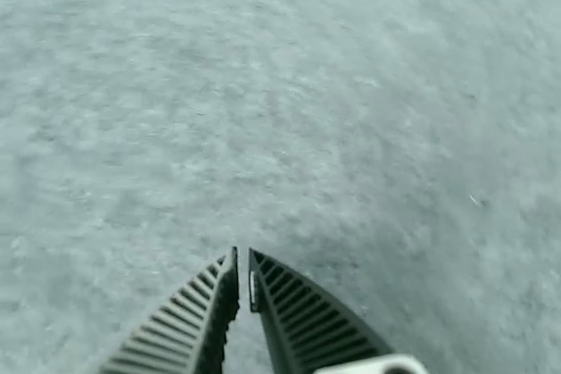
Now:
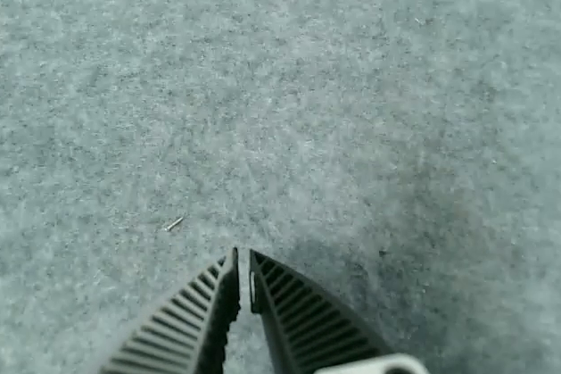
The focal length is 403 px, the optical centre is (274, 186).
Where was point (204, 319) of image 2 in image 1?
on the gripper
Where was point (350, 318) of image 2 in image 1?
on the gripper
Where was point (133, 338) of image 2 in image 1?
on the gripper
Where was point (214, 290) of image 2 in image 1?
on the gripper
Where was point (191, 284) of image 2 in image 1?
on the gripper
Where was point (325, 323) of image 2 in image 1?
on the gripper
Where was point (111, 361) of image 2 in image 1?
on the gripper
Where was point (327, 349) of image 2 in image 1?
on the gripper
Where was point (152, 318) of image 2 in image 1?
on the gripper
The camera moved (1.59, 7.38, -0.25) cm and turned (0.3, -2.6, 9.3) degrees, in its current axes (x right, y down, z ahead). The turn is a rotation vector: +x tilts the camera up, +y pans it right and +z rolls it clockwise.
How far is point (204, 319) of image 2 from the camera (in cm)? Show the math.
Same point in image 1: it moves with the camera, so can't triangulate
Estimated depth ≈ 9.2 cm
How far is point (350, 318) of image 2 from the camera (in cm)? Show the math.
Same point in image 1: it moves with the camera, so can't triangulate
Estimated depth ≈ 9.2 cm
